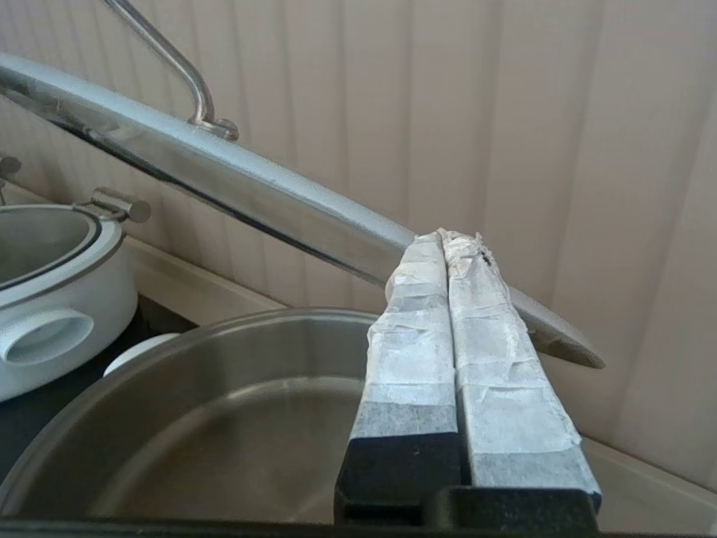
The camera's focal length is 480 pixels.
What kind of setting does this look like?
A kitchen cooking area
The spot at pixel (220, 310) vs the spot at pixel (238, 447): is the first one nearer the camera?
no
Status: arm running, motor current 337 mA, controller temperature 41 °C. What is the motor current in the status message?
337 mA
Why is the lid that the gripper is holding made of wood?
The lid isn't wooden; it's glass with a metal handle.
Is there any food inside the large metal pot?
No, it's empty.
